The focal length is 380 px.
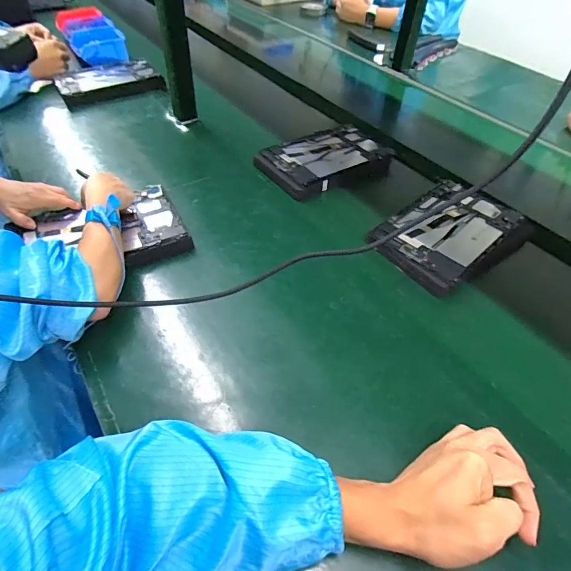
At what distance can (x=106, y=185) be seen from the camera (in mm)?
573

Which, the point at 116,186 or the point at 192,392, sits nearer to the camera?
the point at 192,392

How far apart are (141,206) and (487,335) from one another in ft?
1.808

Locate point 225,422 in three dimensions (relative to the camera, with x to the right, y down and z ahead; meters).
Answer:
(-0.065, 0.148, 0.413)

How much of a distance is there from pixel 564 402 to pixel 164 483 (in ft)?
1.438

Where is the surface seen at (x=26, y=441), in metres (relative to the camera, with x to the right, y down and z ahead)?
(-0.367, 0.221, 0.541)

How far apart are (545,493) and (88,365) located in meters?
0.507

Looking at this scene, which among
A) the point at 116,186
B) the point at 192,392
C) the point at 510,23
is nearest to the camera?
the point at 192,392

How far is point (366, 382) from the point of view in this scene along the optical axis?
1.493 ft

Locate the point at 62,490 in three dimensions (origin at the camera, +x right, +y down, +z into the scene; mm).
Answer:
(-162, 149, 279)

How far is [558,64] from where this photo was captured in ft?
5.944

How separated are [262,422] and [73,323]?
23.6 cm

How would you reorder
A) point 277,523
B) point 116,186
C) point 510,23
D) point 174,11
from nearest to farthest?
point 277,523 < point 116,186 < point 174,11 < point 510,23

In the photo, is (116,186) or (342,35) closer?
(116,186)

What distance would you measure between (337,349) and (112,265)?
0.985 ft

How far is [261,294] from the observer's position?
0.523 meters

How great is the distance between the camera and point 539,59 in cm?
183.8

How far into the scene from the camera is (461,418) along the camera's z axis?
1.402ft

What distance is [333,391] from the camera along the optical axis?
44.1 centimetres

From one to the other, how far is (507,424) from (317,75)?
1.765 meters

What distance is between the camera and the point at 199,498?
30.2 centimetres

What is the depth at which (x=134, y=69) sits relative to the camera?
1.048 m

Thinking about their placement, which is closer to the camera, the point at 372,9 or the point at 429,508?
the point at 429,508
